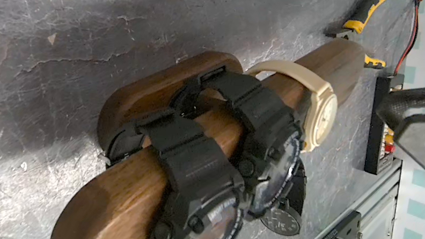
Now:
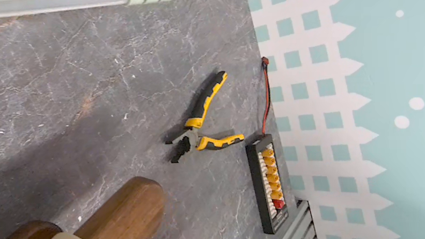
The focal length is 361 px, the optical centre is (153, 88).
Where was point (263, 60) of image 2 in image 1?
out of view
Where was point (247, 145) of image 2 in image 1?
[380, 76]
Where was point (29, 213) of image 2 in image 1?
[213, 42]
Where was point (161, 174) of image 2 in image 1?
hidden
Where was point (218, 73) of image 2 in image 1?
out of view
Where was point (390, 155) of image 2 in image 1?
out of view
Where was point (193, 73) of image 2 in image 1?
out of view
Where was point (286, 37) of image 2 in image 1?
out of view
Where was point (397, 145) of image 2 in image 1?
out of view
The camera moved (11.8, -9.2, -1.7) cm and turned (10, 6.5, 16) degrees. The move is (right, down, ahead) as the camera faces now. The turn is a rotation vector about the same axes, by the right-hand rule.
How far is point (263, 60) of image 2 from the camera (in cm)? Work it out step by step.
Same point in image 1: out of view, so can't triangulate
Estimated depth ~ 68.7 cm
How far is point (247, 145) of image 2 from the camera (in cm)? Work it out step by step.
Same point in image 1: (380, 76)
Lens distortion: small
With the camera's turn undone = (380, 76) rotated by (-10, -6.5, -16) degrees = (323, 84)
Shift in x = 323 - 247 = 76 px
Pixels from centre = 323 - 153 = 170 px
Depth = (focal length * move right - pixels from centre * move ahead) / shift = (361 * 11.8 - 170 * (-1.7)) / 76 = (4259.8 - (-289)) / 76 = 4548.8 / 76 = 59.9 cm
